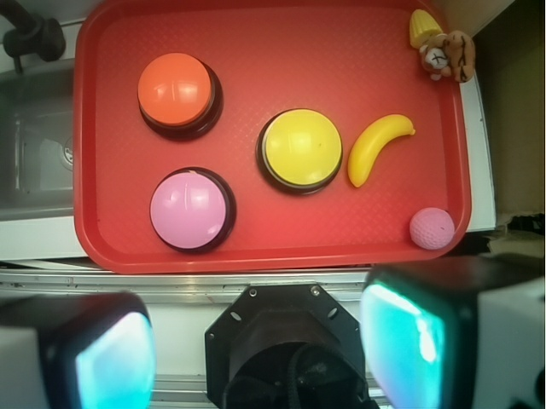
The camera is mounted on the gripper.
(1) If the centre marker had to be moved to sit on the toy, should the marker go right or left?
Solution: right
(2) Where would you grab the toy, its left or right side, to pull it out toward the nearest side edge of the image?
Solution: right
